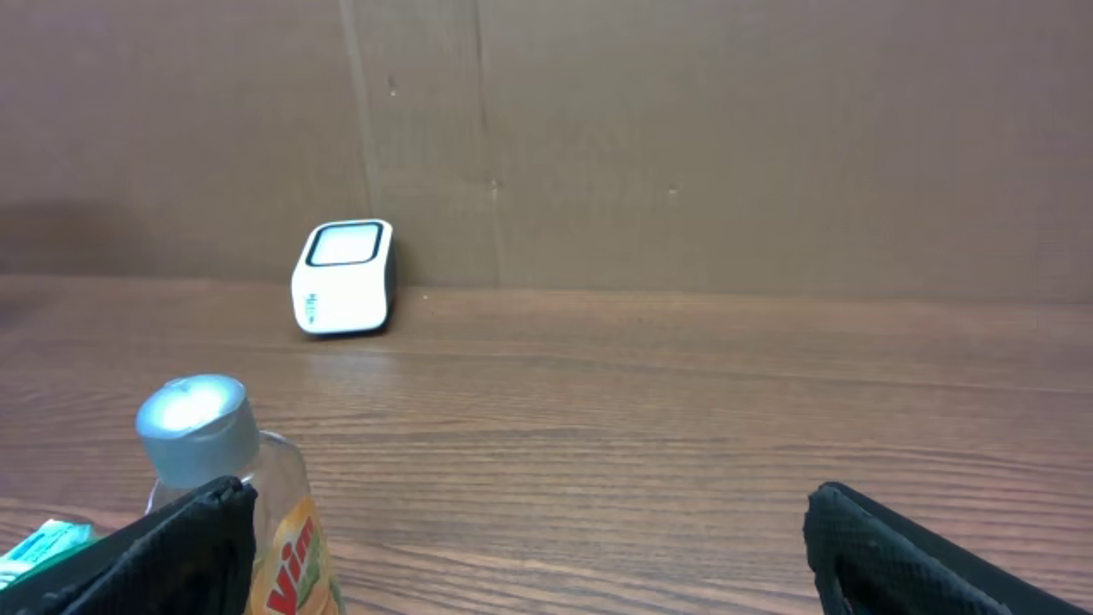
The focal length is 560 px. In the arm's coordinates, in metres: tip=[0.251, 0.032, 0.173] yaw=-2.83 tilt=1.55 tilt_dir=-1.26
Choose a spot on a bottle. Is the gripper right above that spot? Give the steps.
Bottle: at (202, 438)
Spot straight below the gripper: below the image
Error right in the image ≈ -0.103 m
Error up in the image ≈ 0.062 m
Image right, in the arm's axes = (cos(yaw), sin(yaw)) = (cos(-2.83), sin(-2.83)) = (-0.952, -0.307)
Image up, in the arm's axes = (-sin(yaw), cos(yaw)) = (0.307, -0.952)
Move = error right × image right + error up × image up = -0.103 × (-0.952, -0.307) + 0.062 × (0.307, -0.952) = (0.117, -0.027) m
Goal = tip + move = (0.251, 0.032) + (0.117, -0.027) = (0.368, 0.005) m
Distance to move = √(0.117² + (-0.027)²) = 0.120 m
Lined up (within 0.02 m)? 0.120 ≥ 0.02, so no
